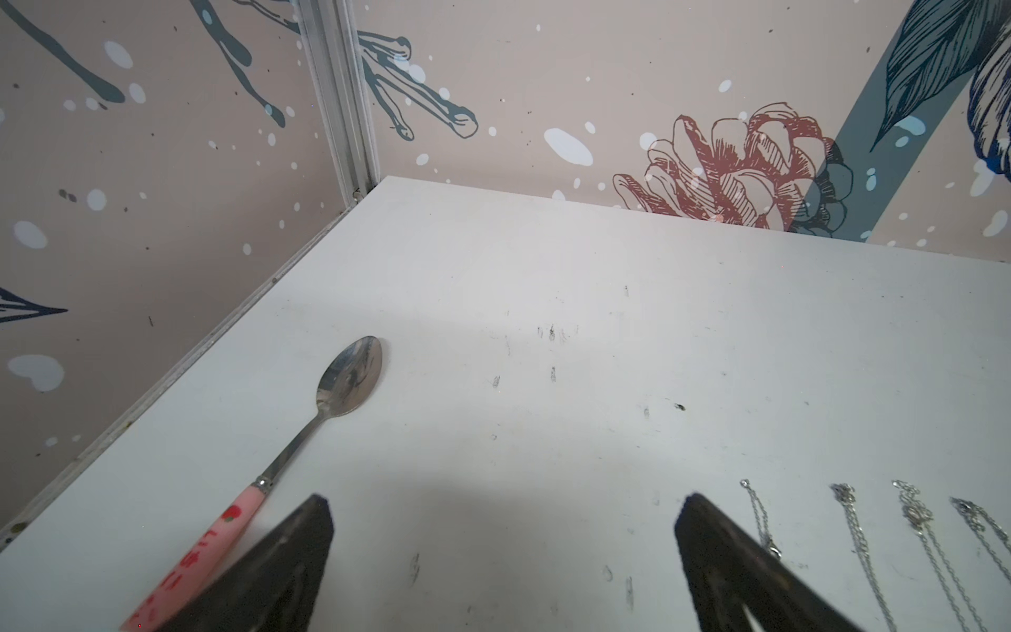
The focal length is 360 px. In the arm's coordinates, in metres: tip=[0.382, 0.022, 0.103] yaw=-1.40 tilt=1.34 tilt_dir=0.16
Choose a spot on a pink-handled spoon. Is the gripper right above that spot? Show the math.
Pink-handled spoon: pixel (306, 432)
Going straight down, the gripper lands at: (492, 606)
Error right in the picture ≈ -0.108 m
Error up in the picture ≈ 0.073 m
Picture right, in the arm's axes = (cos(yaw), sin(yaw)) = (cos(-1.40), sin(-1.40)) = (0.170, -0.985)
Picture up, in the arm's axes = (-sin(yaw), cos(yaw)) = (0.985, 0.170)
Move = error right · picture right + error up · picture up = -0.108 · (0.170, -0.985) + 0.073 · (0.985, 0.170) = (0.054, 0.119) m
Goal = tip + move = (0.382, 0.022) + (0.054, 0.119) = (0.436, 0.141) m
Length of the move = √(0.054² + 0.119²) = 0.131 m
Lined up (within 0.02 m)? 0.131 ≥ 0.02, so no
